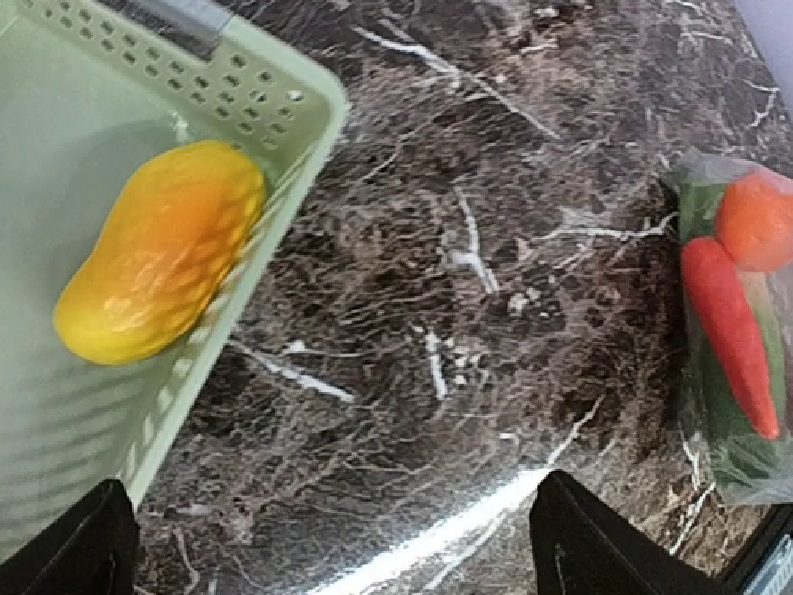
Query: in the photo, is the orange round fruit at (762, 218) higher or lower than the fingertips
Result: higher
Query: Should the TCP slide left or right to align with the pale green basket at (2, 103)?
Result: left
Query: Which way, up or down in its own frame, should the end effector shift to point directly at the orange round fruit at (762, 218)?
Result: down
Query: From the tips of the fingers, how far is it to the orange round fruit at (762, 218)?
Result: ~374 millimetres
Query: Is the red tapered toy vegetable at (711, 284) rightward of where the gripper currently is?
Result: yes
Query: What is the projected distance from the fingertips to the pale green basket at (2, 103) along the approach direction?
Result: ~197 millimetres
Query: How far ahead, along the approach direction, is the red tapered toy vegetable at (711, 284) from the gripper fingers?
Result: ~202 millimetres
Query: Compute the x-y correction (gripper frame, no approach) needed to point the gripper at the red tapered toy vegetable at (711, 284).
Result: right: 266 millimetres, down: 75 millimetres
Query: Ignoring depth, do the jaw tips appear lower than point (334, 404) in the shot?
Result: yes
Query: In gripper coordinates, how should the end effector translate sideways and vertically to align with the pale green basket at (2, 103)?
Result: left: 180 millimetres, up: 44 millimetres
